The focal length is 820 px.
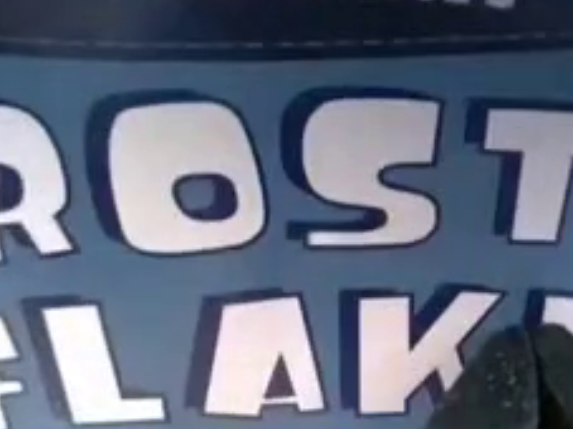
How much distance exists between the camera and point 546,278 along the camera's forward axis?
0.330ft

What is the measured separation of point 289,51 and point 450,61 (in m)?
0.02

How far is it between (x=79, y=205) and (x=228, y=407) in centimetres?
3.4

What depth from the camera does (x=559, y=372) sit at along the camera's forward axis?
0.09 meters

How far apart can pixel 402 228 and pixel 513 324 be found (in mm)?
20

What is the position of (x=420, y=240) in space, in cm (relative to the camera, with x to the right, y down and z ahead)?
(1.7, 0.3, 10.1)

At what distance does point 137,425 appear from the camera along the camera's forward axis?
0.12m

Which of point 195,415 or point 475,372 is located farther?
point 195,415

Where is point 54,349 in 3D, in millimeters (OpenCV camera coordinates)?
(-29, 18, 113)

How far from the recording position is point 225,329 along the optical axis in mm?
109

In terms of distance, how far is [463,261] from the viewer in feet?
0.33

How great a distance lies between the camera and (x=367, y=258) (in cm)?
10.2

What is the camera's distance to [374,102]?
93 mm

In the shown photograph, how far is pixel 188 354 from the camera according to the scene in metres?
0.11

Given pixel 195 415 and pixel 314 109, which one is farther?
pixel 195 415

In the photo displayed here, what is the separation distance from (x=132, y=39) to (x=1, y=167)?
23 mm

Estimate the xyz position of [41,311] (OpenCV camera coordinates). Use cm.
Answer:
(-3.0, 1.2, 11.1)

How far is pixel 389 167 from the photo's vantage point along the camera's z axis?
9.7 centimetres

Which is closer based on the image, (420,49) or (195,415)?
(420,49)
